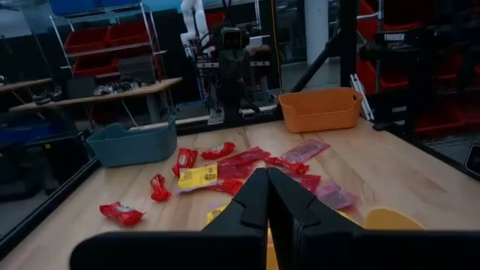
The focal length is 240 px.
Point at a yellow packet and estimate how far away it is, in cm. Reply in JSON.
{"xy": [197, 177], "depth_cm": 47.2}
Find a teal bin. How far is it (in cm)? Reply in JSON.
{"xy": [124, 147], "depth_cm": 56.7}
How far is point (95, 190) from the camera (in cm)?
50.8
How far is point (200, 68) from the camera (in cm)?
55.8
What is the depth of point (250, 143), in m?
0.621
